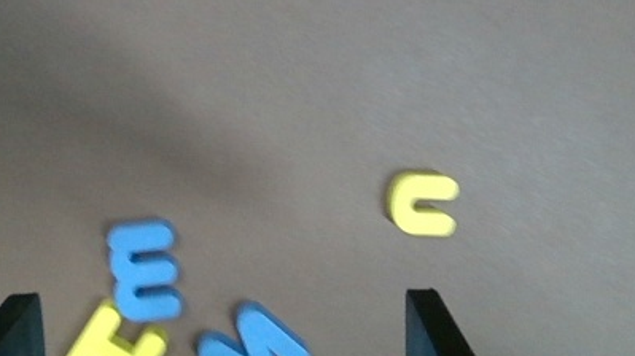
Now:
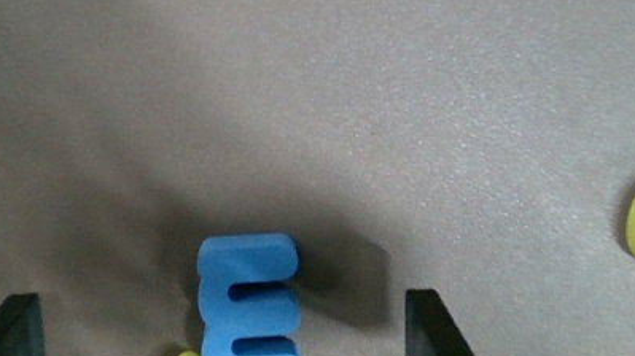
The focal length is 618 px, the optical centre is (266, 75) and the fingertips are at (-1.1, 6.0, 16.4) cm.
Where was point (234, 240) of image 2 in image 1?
[131, 225]
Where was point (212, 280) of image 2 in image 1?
[118, 251]
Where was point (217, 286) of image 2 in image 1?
[122, 254]
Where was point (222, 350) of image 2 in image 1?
[128, 295]
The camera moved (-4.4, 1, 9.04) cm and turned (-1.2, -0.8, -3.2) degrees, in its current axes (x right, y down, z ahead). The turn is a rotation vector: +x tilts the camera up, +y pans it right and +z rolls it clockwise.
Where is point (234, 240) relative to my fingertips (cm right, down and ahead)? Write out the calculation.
In image 1: (131, 225)
Lens distortion: small
With the camera's turn undone = (131, 225) rotated by (1.2, 0.8, 3.2) degrees = (133, 203)
Disparity in x = 133 − 234 = -101 px
Pixels from centre = 133 − 266 = -133 px
Depth = (focal length × move right − pixels from centre × move ahead) / disparity = (618 × (-4.4) − (-133) × 9.04) / (-101) = (-2719.2 − (-1202.32)) / (-101) = -1516.88 / (-101) = 15.0 cm
Right of the camera = (x − centre x) × depth / focal length = (234 − 266) × 15.0 / 618 = -0.8 cm
Down from the camera = (y − centre y) × depth / focal length = (240 − 75) × 15.0 / 618 = 4.0 cm
From the fingertips = (right, down, depth) − fingertips = (-0.8, 4.0, 15.0) − (-1.1, 6.0, 16.4) = (0.3, -2.0, -1.4) cm
If I closed now, would that point be between the fingertips? no
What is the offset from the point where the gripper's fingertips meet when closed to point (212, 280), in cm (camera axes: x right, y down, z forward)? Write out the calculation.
In image 1: (118, 251)
Lens distortion: small
With the camera's turn undone = (118, 251) rotated by (1.2, 0.8, 3.2) degrees = (119, 228)
Disparity in x = 119 − 212 = -93 px
Pixels from centre = 119 − 266 = -147 px
Depth = (focal length × move right − pixels from centre × move ahead) / disparity = (618 × (-4.4) − (-147) × 9.04) / (-93) = (-2719.2 − (-1328.88)) / (-93) = -1390.32 / (-93) = 14.9 cm
Right of the camera = (x − centre x) × depth / focal length = (212 − 266) × 14.9 / 618 = -1.3 cm
Down from the camera = (y − centre y) × depth / focal length = (280 − 75) × 14.9 / 618 = 4.9 cm
From the fingertips = (right, down, depth) − fingertips = (-1.3, 4.9, 14.9) − (-1.1, 6.0, 16.4) = (-0.2, -1.1, -1.5) cm
If I closed now, would that point be between the fingertips? maybe
